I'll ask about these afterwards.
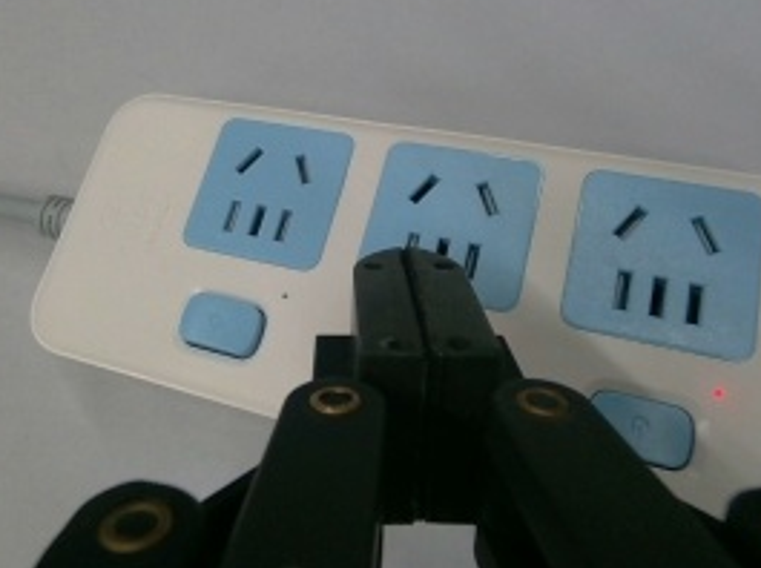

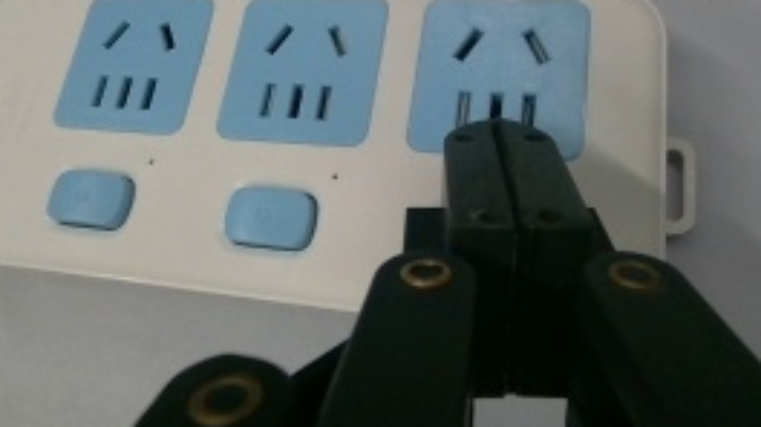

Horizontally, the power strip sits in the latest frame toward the left.
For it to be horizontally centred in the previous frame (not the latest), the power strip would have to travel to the left.
